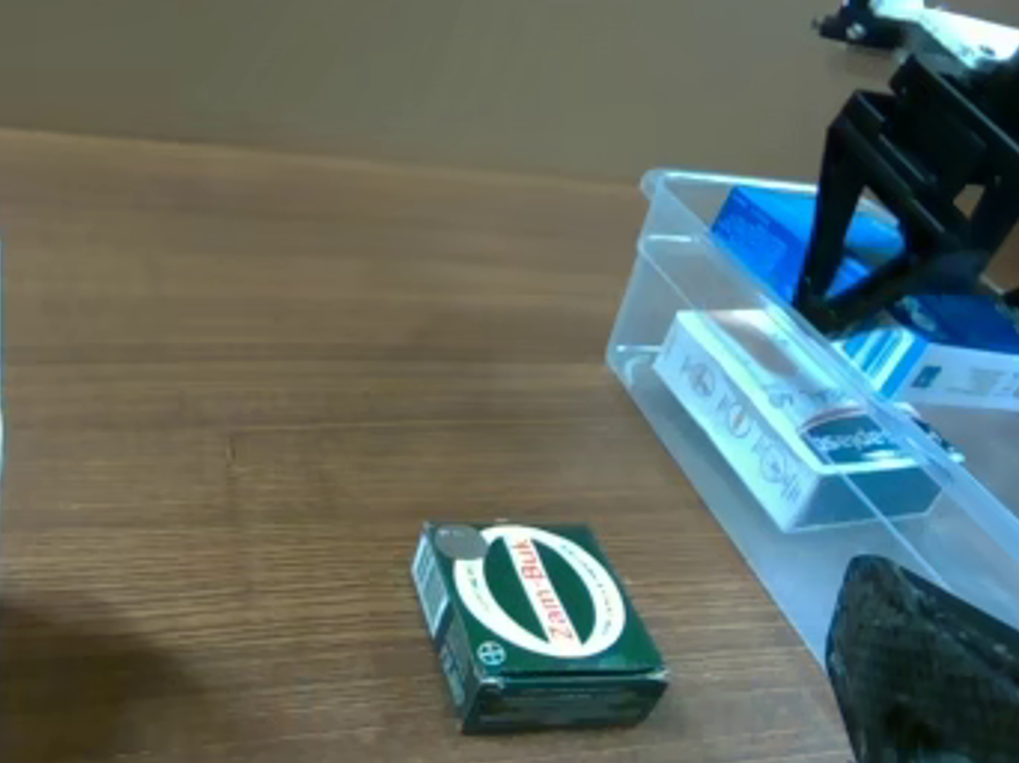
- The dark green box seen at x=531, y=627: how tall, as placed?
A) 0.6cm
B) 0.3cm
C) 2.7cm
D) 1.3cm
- C
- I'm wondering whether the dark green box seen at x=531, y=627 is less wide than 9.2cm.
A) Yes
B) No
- A
